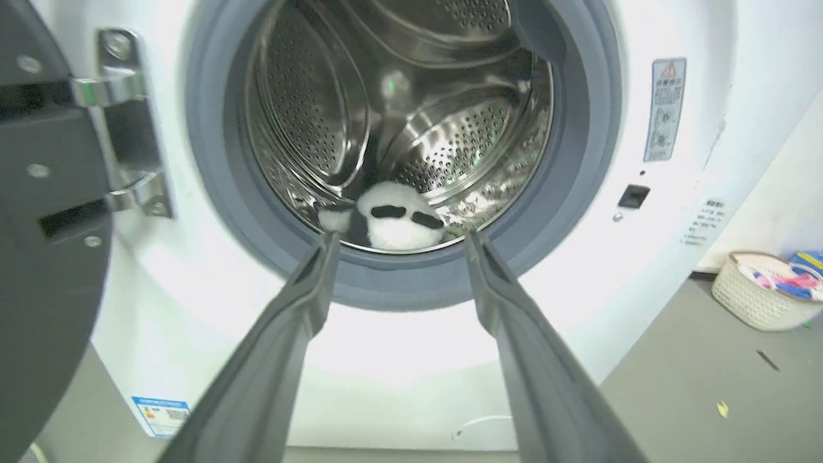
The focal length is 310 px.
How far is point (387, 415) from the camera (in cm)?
41.8
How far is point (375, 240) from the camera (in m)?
0.451
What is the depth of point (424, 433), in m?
0.453
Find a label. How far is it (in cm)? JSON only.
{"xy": [667, 68], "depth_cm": 22.4}
